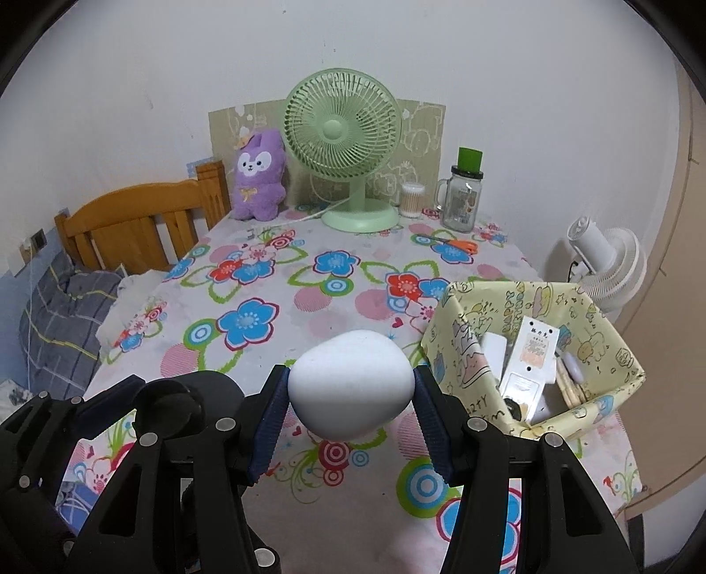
Depth of the green lid at (470,160) from the viewer, in centimetres? Digits only.
46.1

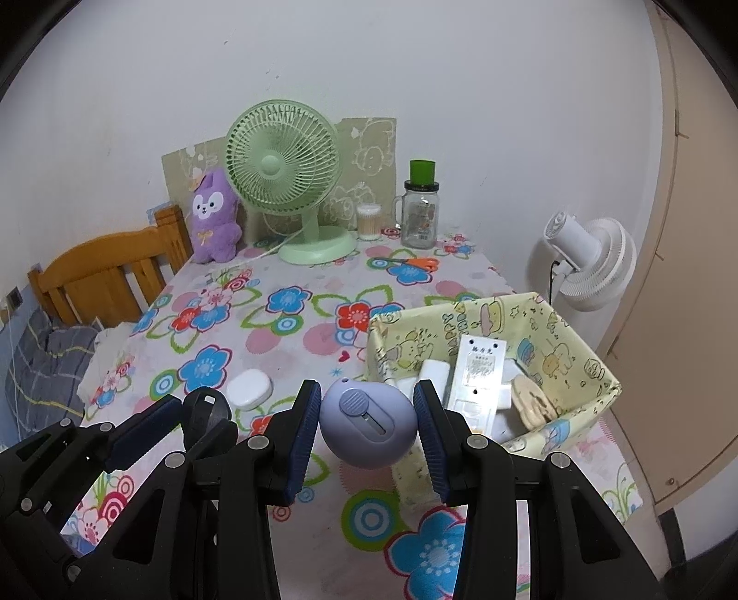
Depth of the white remote at (477,379) from the viewer, in centimetres? Digits only.
23.0

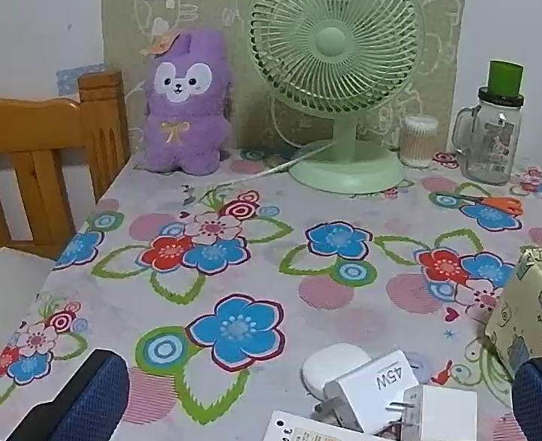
Depth of the purple plush at (185,106) from the viewer, in centimetres? Digits only.
64.4

